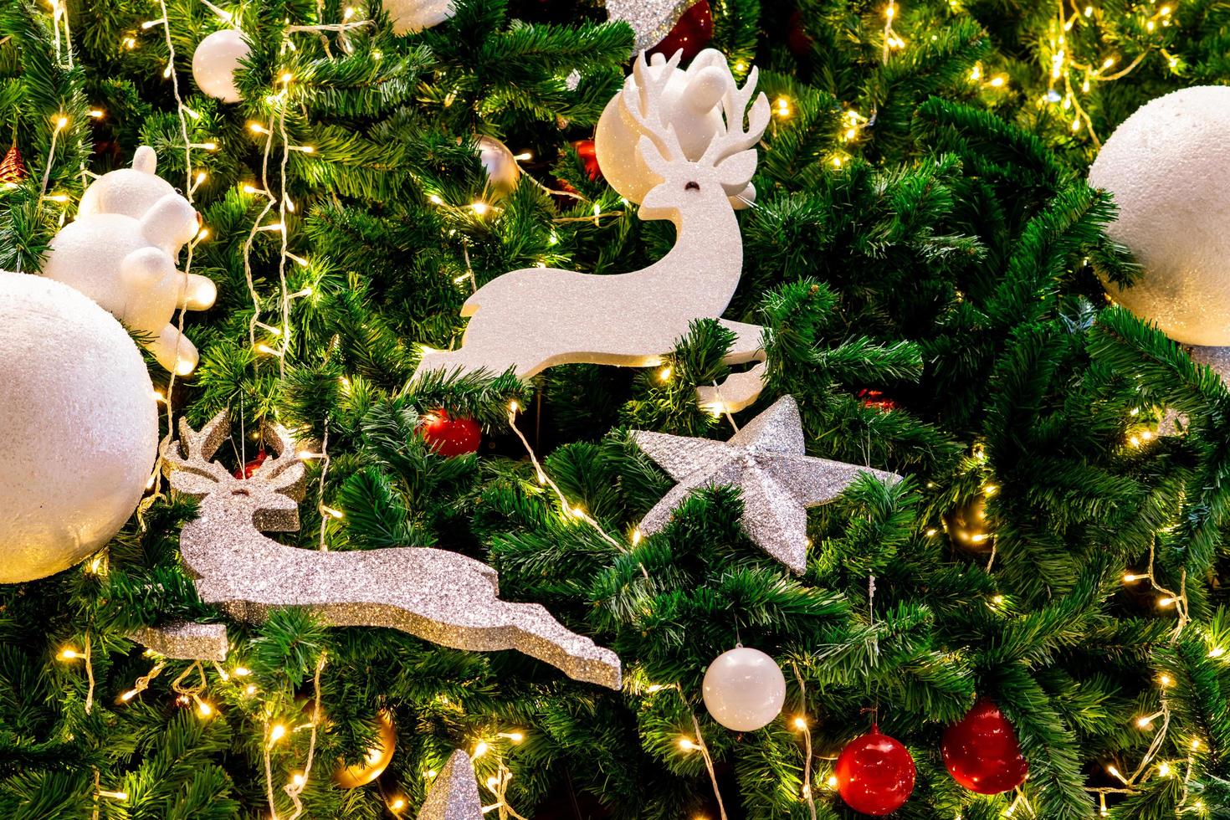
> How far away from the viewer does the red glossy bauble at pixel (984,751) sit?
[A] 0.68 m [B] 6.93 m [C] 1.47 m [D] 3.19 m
C
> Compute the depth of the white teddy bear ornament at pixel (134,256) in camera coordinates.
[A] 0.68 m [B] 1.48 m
B
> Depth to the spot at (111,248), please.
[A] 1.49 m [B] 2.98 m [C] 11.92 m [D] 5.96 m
A
